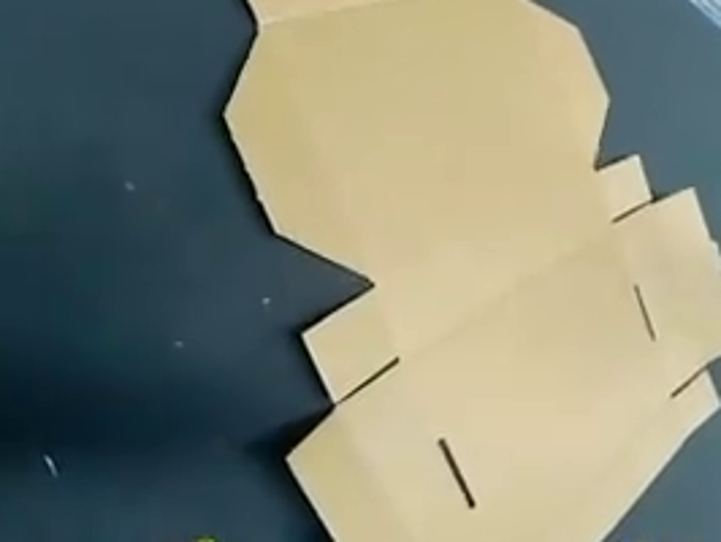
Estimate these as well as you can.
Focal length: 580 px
Q: What's the distance between the blank at pixel (464,256) and the spot at pixel (98,304)? [meters] A rough figure will do.
A: 0.18 m
Q: How far apart are the spot at pixel (285,372) and the spot at pixel (207,402) in real space, point to point? [meters] A rough figure will do.
A: 0.04 m
Q: How far does the spot at pixel (288,364) sit from the spot at pixel (613,378)? [meters] A rough figure will do.
A: 0.22 m
Q: distance camera the blank at pixel (464,256)
[meters] A rough figure will do.
A: 0.30 m
Q: Camera distance of the spot at pixel (207,402)? [meters] A rough figure will do.
A: 0.23 m
Q: At what distance from the camera does the spot at pixel (98,304) appear? [meters] A rough figure will do.
A: 0.21 m
Q: between the spot at pixel (535,207) and the spot at pixel (635,193) which is further from camera
A: the spot at pixel (635,193)
Q: how far is it the spot at pixel (535,207) to the spot at pixel (635,193)
[meters] A rough figure will do.
A: 0.11 m
